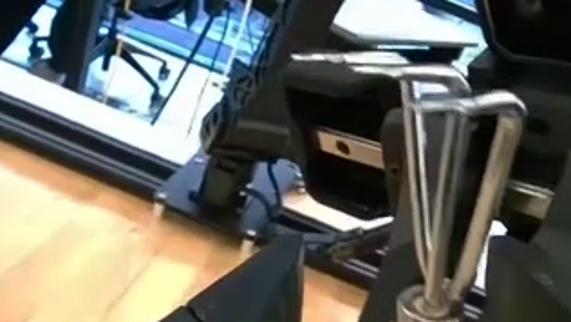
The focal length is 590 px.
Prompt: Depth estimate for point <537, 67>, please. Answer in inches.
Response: 6.4

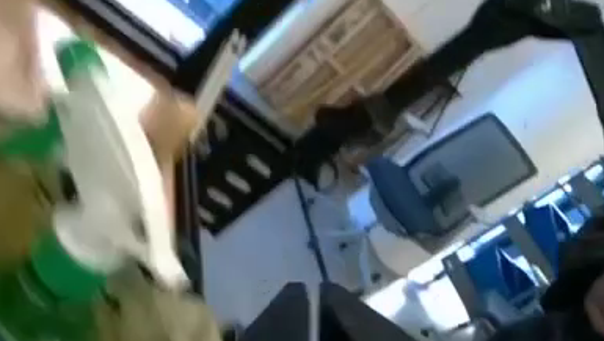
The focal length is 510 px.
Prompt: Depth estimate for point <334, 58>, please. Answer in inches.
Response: 144.4

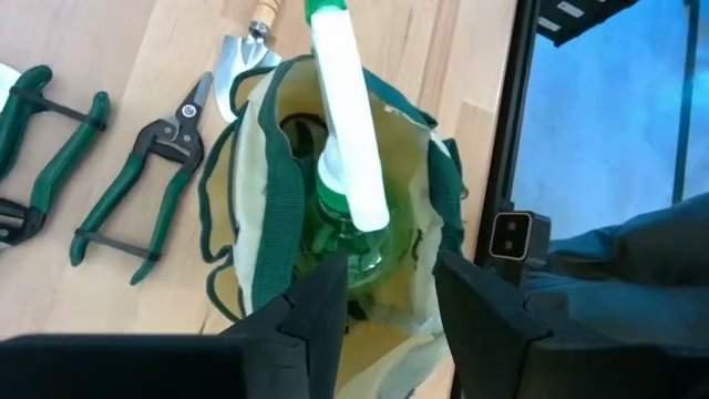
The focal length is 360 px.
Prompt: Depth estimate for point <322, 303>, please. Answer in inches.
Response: 2.8

